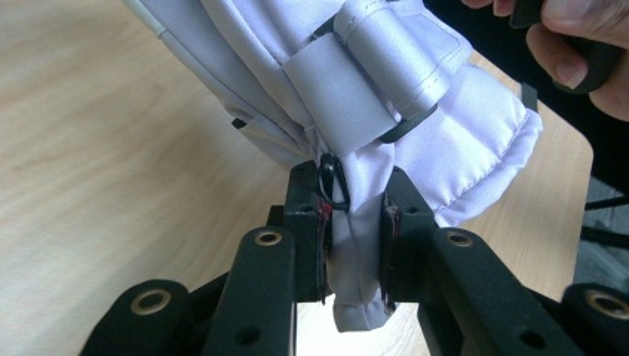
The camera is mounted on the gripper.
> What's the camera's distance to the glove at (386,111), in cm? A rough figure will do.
8 cm
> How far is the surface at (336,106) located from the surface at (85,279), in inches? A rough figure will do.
6 in
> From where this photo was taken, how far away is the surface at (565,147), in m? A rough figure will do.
0.36 m
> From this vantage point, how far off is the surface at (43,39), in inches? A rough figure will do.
9 in
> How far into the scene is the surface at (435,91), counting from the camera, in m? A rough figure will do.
0.08 m
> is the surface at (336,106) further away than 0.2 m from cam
no
